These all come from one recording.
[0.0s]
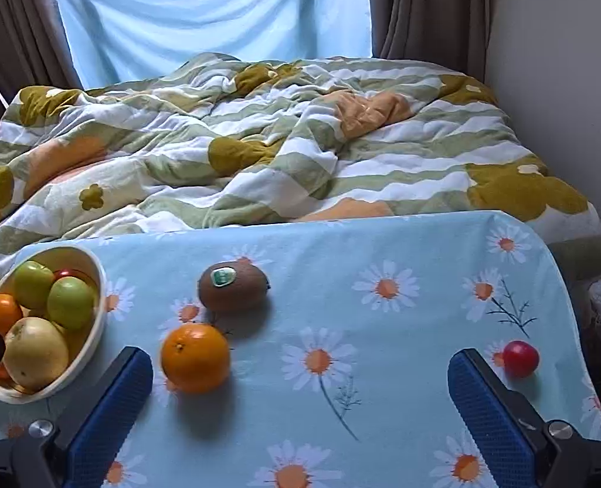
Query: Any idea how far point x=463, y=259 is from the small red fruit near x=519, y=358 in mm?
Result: ~127 mm
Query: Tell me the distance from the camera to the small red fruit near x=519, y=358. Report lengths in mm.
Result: ~252 mm
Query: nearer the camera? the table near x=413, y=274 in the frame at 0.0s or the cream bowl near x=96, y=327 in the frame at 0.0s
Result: the cream bowl
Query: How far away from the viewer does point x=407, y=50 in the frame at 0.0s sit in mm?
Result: ~1215 mm
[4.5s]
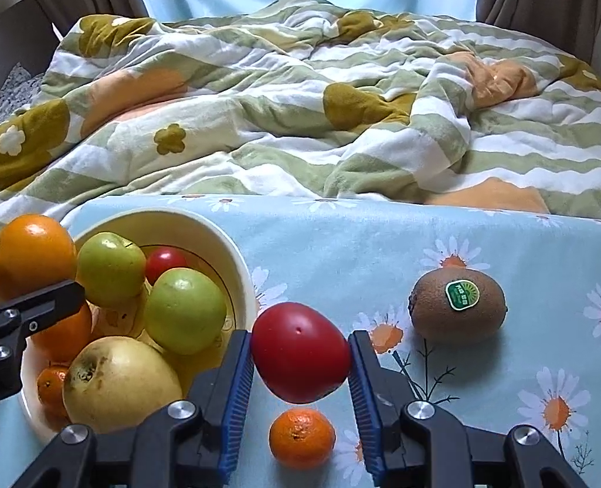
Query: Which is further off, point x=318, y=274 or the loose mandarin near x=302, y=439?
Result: point x=318, y=274
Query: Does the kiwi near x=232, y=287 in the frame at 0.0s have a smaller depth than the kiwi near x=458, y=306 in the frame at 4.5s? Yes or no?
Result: no
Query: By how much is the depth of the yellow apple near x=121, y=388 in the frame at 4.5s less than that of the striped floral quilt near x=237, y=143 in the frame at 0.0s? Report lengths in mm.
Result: 613 mm
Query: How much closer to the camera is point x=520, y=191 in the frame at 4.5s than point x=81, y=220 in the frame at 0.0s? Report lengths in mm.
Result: 263 mm
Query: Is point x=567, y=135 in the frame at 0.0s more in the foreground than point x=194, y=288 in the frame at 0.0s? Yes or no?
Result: no
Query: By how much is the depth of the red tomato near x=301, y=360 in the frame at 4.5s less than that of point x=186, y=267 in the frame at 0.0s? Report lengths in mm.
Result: 274 mm
